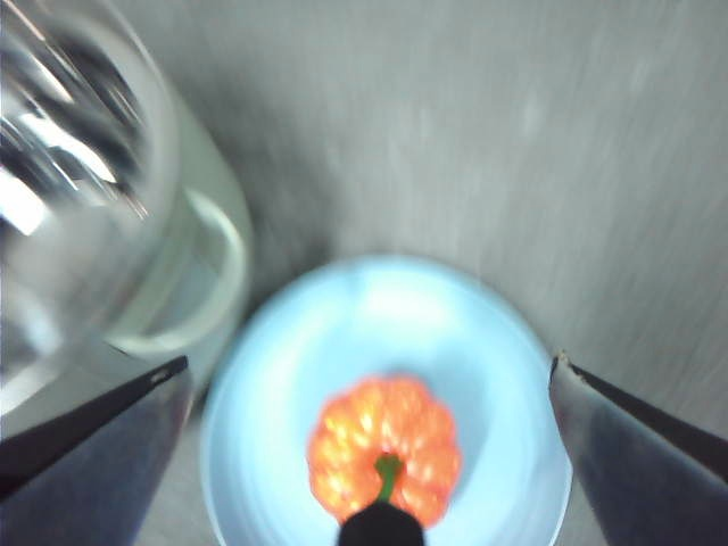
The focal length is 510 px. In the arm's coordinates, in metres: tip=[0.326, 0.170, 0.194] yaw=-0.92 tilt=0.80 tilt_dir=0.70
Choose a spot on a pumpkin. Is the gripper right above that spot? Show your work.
Pumpkin: pixel (382, 444)
Where the gripper would land: (381, 433)
Error right in the image ≈ 0.001 m
Error up in the image ≈ -0.004 m
Image right, in the arm's axes = (cos(yaw), sin(yaw)) = (cos(-0.92), sin(-0.92)) = (0.606, -0.796)
Image up, in the arm's axes = (-sin(yaw), cos(yaw)) = (0.796, 0.606)
Move = error right · image right + error up · image up = 0.001 · (0.606, -0.796) + (-0.004) · (0.796, 0.606) = (-0.003, -0.003) m
Goal = tip + move = (0.326, 0.170) + (-0.003, -0.003) = (0.323, 0.167) m
Distance to move = √((-0.003)² + (-0.003)²) = 0.004 m
Lined up (within 0.02 m)? 0.004 < 0.02, so yes
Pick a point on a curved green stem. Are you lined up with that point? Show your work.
Curved green stem: pixel (388, 465)
Where the gripper would land: (381, 433)
Error right in the image ≈ 0.003 m
Error up in the image ≈ -0.014 m
Image right, in the arm's axes = (cos(yaw), sin(yaw)) = (cos(-0.92), sin(-0.92)) = (0.606, -0.796)
Image up, in the arm's axes = (-sin(yaw), cos(yaw)) = (0.796, 0.606)
Move = error right · image right + error up · image up = 0.003 · (0.606, -0.796) + (-0.014) · (0.796, 0.606) = (-0.009, -0.011) m
Goal = tip + move = (0.326, 0.170) + (-0.009, -0.011) = (0.317, 0.159) m
Distance to move = √((-0.009)² + (-0.011)²) = 0.014 m
Lined up (within 0.02 m)? 0.014 < 0.02, so yes
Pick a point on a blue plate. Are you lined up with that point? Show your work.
Blue plate: pixel (357, 319)
Where the gripper would land: (381, 433)
Error right in the image ≈ -0.017 m
Error up in the image ≈ 0.077 m
Image right, in the arm's axes = (cos(yaw), sin(yaw)) = (cos(-0.92), sin(-0.92)) = (0.606, -0.796)
Image up, in the arm's axes = (-sin(yaw), cos(yaw)) = (0.796, 0.606)
Move = error right · image right + error up · image up = -0.017 · (0.606, -0.796) + 0.077 · (0.796, 0.606) = (0.051, 0.060) m
Goal = tip + move = (0.326, 0.170) + (0.051, 0.060) = (0.377, 0.230) m
Distance to move = √(0.051² + 0.060²) = 0.079 m
Lined up (within 0.02 m)? 0.079 ≥ 0.02, so no
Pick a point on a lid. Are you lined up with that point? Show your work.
Lid: pixel (87, 130)
Where the gripper would land: (381, 433)
Error right in the image ≈ -0.188 m
Error up in the image ≈ 0.185 m
Image right, in the arm's axes = (cos(yaw), sin(yaw)) = (cos(-0.92), sin(-0.92)) = (0.606, -0.796)
Image up, in the arm's axes = (-sin(yaw), cos(yaw)) = (0.796, 0.606)
Move = error right · image right + error up · image up = -0.188 · (0.606, -0.796) + 0.185 · (0.796, 0.606) = (0.033, 0.262) m
Goal = tip + move = (0.326, 0.170) + (0.033, 0.262) = (0.359, 0.432) m
Distance to move = √(0.033² + 0.262²) = 0.264 m
Lined up (within 0.02 m)? 0.264 ≥ 0.02, so no
